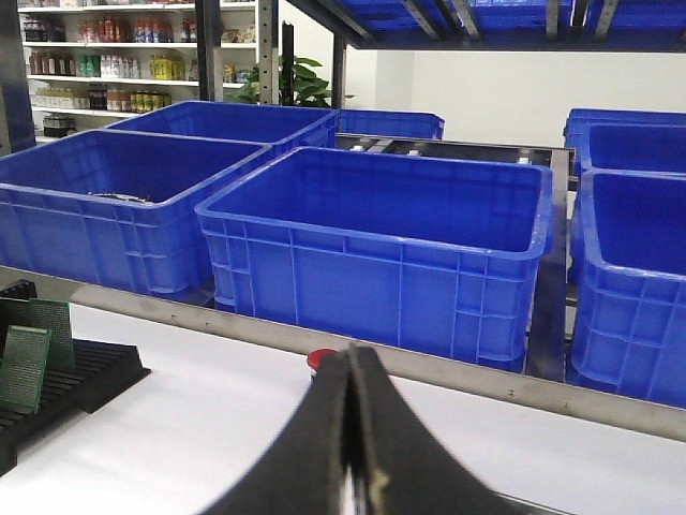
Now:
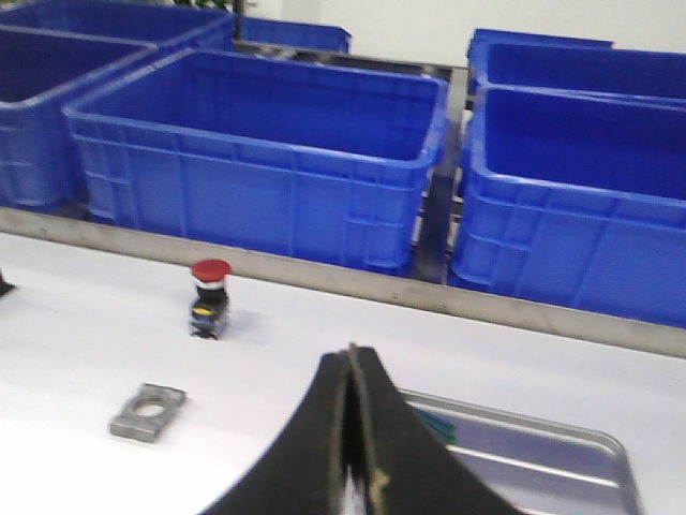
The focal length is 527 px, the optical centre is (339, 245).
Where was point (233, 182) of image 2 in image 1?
[344, 273]
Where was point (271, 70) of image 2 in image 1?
[373, 163]
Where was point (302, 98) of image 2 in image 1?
[405, 188]
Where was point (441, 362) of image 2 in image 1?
[565, 468]
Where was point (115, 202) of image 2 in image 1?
[236, 290]
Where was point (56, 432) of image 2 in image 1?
out of view
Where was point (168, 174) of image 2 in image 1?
[284, 265]
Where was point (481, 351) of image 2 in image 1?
[611, 458]
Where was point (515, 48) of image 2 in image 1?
[620, 131]
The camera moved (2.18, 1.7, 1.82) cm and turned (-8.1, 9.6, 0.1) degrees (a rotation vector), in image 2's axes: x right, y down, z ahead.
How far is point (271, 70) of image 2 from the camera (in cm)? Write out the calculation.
In image 1: (373, 163)
Lens distortion: small
With the camera's turn undone = (373, 163) rotated by (8.1, -9.6, -0.1) degrees = (284, 84)
Parallax in y = 84 - 70 = 14 px
Pixels from centre = 84 - 245 = -161 px
Depth = (focal length · move down - pixels from centre · move ahead) / parallax = (527 · 1.7 - (-161) · 1.82) / 14 = (895.9 - (-293.02)) / 14 = 1188.92 / 14 = 84.9 cm
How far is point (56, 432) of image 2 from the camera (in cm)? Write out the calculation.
In image 1: out of view, so can't triangulate
Depth ≈ 41.5 cm
